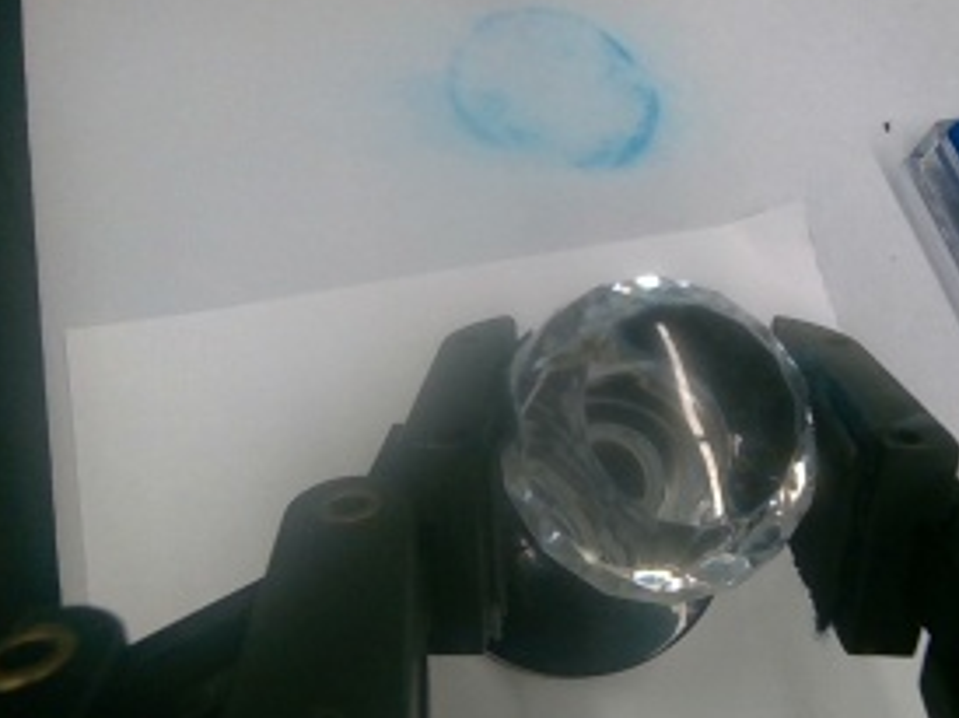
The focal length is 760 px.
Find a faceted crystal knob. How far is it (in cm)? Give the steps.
Position in the image: (659, 460)
Opposite edges: (661, 281), (661, 600)
Size in the image = 600 − 281 = 319 px
Physical size ≈ 3.7 cm
Depth = focal length × physical size ÷ size in the image = 760 × 3.7 ÷ 319 = 8.8 cm
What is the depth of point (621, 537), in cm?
8.4
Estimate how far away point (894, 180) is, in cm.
18.2
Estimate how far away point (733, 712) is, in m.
0.129
